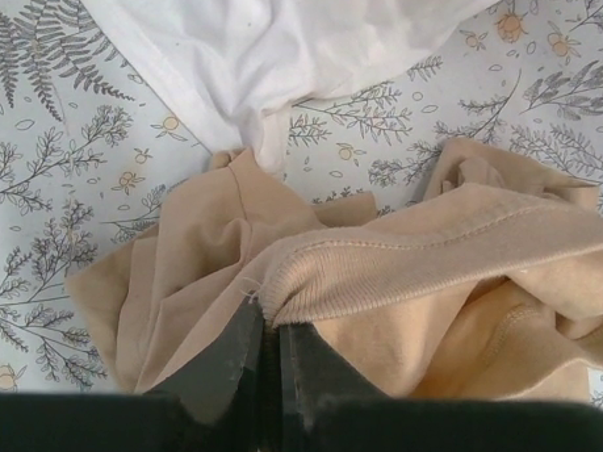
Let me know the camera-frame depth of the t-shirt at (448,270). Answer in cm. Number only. 13.3
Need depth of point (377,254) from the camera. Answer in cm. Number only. 13.0
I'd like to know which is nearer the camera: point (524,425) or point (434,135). point (524,425)
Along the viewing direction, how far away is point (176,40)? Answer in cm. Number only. 30.5
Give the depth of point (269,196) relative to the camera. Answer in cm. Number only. 27.2
